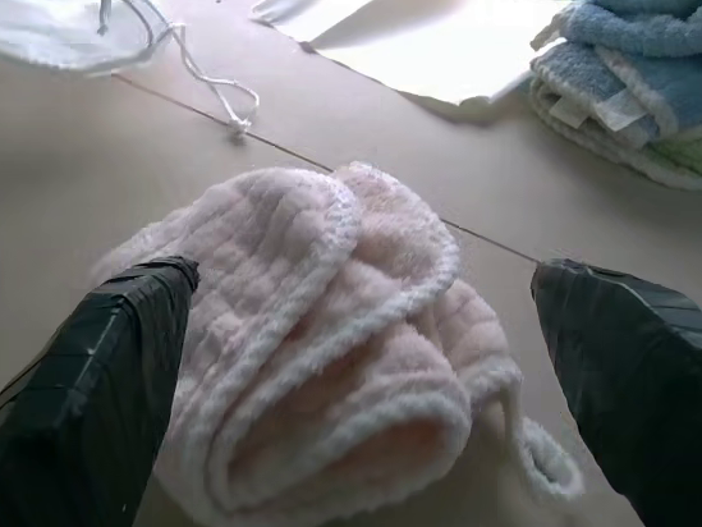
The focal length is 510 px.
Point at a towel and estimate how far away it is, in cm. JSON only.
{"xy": [329, 343], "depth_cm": 14.4}
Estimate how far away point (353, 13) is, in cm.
41.4
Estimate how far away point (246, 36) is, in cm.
43.0
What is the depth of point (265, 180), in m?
0.195
